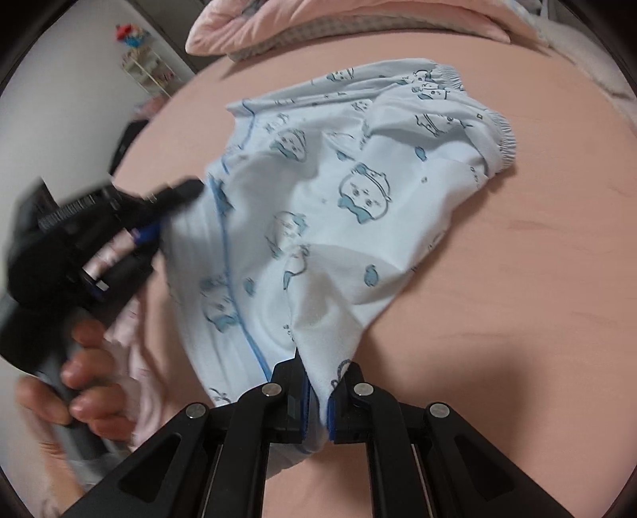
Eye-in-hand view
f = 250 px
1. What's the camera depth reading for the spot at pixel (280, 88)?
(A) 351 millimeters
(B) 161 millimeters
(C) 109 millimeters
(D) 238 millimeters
A
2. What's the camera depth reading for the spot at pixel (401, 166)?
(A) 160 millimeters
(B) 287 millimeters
A
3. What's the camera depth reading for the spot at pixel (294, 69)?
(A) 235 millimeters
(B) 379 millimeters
B
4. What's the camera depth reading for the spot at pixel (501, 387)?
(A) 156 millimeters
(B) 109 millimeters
B
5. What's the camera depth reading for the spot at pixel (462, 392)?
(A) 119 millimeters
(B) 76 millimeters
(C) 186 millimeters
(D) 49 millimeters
A
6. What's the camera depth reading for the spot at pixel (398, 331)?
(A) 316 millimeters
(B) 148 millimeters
B
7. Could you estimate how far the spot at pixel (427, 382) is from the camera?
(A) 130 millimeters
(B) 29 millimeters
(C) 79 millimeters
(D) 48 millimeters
A
